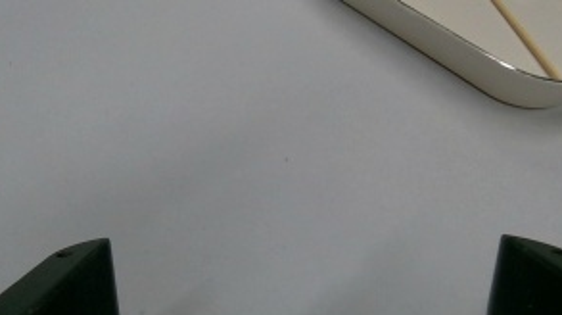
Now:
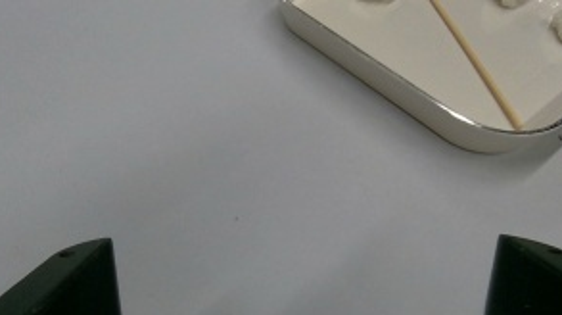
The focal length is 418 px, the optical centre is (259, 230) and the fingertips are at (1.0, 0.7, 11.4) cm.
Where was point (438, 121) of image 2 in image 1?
[483, 76]
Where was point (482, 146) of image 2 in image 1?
[526, 101]
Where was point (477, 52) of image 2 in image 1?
[516, 16]
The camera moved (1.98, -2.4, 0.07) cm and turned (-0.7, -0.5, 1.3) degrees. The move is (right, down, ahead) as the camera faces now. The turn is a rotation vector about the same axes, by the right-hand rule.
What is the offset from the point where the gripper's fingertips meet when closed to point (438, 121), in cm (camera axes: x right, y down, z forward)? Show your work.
Match in image 1: (483, 76)
Lens distortion: small
Without the rotation = (483, 76) rotated by (0.7, 0.5, -1.3) degrees = (485, 64)
Parallax in y = 64 - 121 = -57 px
Pixels from centre = 64 - 230 = -166 px
Depth = (focal length * move down - pixels from centre * move ahead) / parallax = (418 * (-2.4) - (-166) * 0.07) / (-57) = (-1003.2 - (-11.62)) / (-57) = -991.58 / (-57) = 17.4 cm
Right of the camera = (x - centre x) * depth / focal length = (438 - 259) * 17.4 / 418 = 7.5 cm
Down from the camera = (y - centre y) * depth / focal length = (121 - 230) * 17.4 / 418 = -4.5 cm
Offset = (right, down, depth) - fingertips = (7.5, -4.5, 17.4) - (1.0, 0.7, 11.4) = (6.5, -5.2, 6.0) cm
Between the fingers? no
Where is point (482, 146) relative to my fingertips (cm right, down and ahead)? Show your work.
Match in image 1: (526, 101)
Lens distortion: small
Without the rotation = (526, 101) rotated by (0.7, 0.5, -1.3) degrees = (529, 89)
Parallax in y = 89 - 146 = -57 px
Pixels from centre = 89 - 230 = -141 px
Depth = (focal length * move down - pixels from centre * move ahead) / parallax = (418 * (-2.4) - (-141) * 0.07) / (-57) = (-1003.2 - (-9.87)) / (-57) = -993.33 / (-57) = 17.4 cm
Right of the camera = (x - centre x) * depth / focal length = (482 - 259) * 17.4 / 418 = 9.3 cm
Down from the camera = (y - centre y) * depth / focal length = (146 - 230) * 17.4 / 418 = -3.5 cm
Offset = (right, down, depth) - fingertips = (9.3, -3.5, 17.4) - (1.0, 0.7, 11.4) = (8.3, -4.2, 6.0) cm
Between the fingers? no
